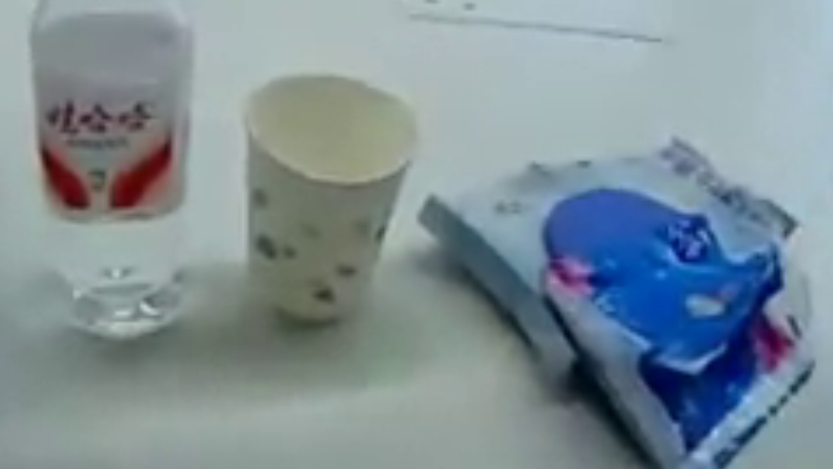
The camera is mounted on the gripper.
**Which edge of the image, left or right, should be trimmed inward to remove the bottle located at (110, 36) while keeping the paper cup located at (327, 134)?**
left

**If the items were numbered upward starting from the bottom of the picture, which of the paper cup located at (327, 134) or the blue snack packet located at (645, 274) gets the smaller number?**
the blue snack packet

**If two balls were rolled at equal speed straight from the camera, one to the bottle located at (110, 36) and one to the blue snack packet located at (645, 274), which object would be hit later, the blue snack packet located at (645, 274) or the bottle located at (110, 36)?**
the blue snack packet

**If the frame were rotated by two half-turns, where would the bottle located at (110, 36) sit relative to the blue snack packet located at (645, 274), right or left?**
left

**Sweeping the paper cup located at (327, 134) closer to the blue snack packet located at (645, 274): fingers go on which side of the paper cup located at (327, 134), right or left, in the camera view?**
left

